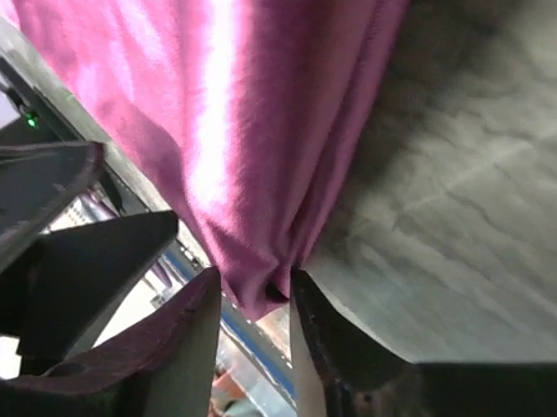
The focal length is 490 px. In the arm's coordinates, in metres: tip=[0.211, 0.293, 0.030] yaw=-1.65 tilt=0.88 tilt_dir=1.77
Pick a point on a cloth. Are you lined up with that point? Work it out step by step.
Cloth: pixel (226, 46)
Spot straight below the gripper: (252, 280)
Offset right in the image ≈ -0.009 m
Offset up in the image ≈ 0.083 m
Image right, in the arm's axes = (cos(yaw), sin(yaw)) = (cos(-1.65), sin(-1.65)) = (-0.079, -0.997)
Image up, in the arm's axes = (-sin(yaw), cos(yaw)) = (0.997, -0.079)
Move = offset right × image right + offset up × image up = -0.009 × (-0.079, -0.997) + 0.083 × (0.997, -0.079) = (0.083, 0.002) m
Target = tip + move = (0.211, 0.293) + (0.083, 0.002) = (0.294, 0.295) m
Distance to move = √(0.083² + 0.002²) = 0.083 m
Lined up (within 0.02 m)? 0.083 ≥ 0.02, so no
